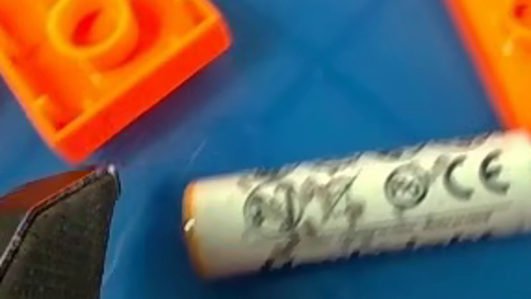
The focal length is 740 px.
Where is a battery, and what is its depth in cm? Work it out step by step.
Position in the image: (362, 197)
Endpoints: (358, 154), (372, 253)
Size in the image = sqrt((372 - 358)**2 + (253 - 154)**2) = 100 px
True size ~ 1.4 cm
Depth = focal length * true size / size in the image = 740 * 1.4 / 100 = 10.4 cm
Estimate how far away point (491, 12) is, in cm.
10.4
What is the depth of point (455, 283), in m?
0.101
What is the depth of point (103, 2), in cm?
10.9
